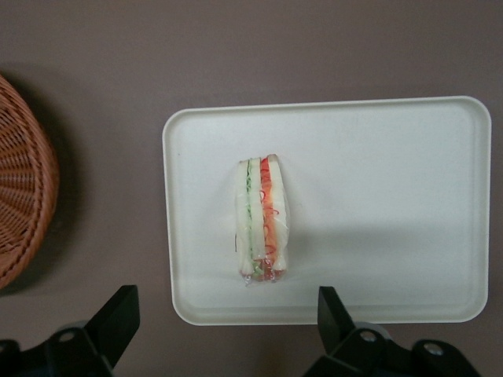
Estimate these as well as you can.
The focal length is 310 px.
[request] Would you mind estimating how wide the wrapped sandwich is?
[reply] 5.1 centimeters.
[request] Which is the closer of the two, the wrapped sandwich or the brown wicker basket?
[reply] The wrapped sandwich.
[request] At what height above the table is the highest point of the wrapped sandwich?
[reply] 10.4 centimeters.
